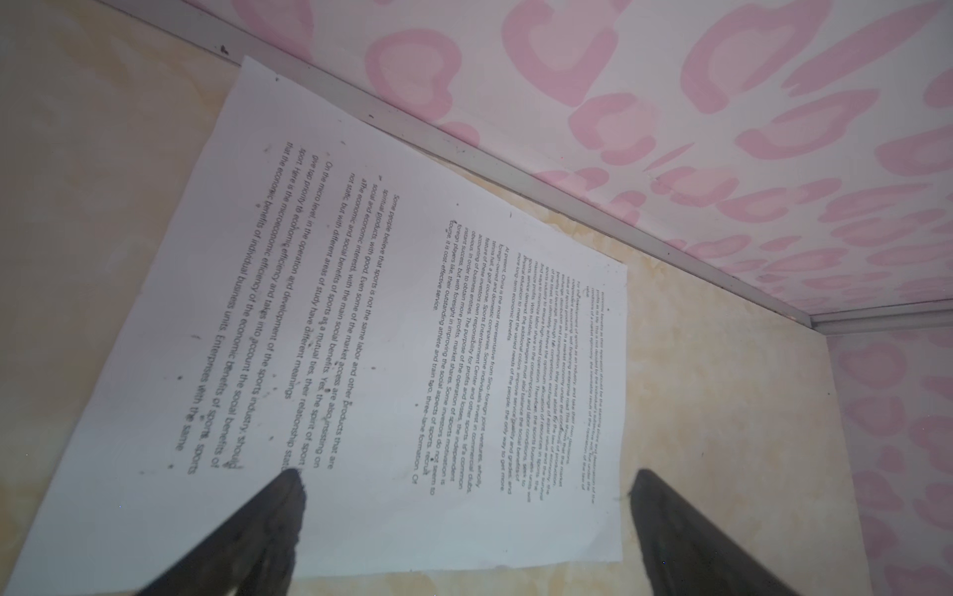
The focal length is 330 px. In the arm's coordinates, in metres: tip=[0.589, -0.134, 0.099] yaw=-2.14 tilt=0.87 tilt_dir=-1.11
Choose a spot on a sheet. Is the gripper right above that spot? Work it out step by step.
Sheet: pixel (369, 332)
Where the gripper would land: (363, 443)
Offset right in the image ≈ -0.001 m
Offset up in the image ≈ 0.055 m
Image right, in the arm's axes = (cos(yaw), sin(yaw)) = (cos(-2.14), sin(-2.14)) = (-0.539, -0.842)
Image up, in the arm's axes = (-sin(yaw), cos(yaw)) = (0.842, -0.539)
Move = offset right × image right + offset up × image up = -0.001 × (-0.539, -0.842) + 0.055 × (0.842, -0.539) = (0.047, -0.029) m
New position = tip + move = (0.589, -0.134) + (0.047, -0.029) = (0.636, -0.163) m
Distance to move = √(0.047² + (-0.029)²) = 0.055 m
Lined up (within 0.02 m)? 0.055 ≥ 0.02, so no
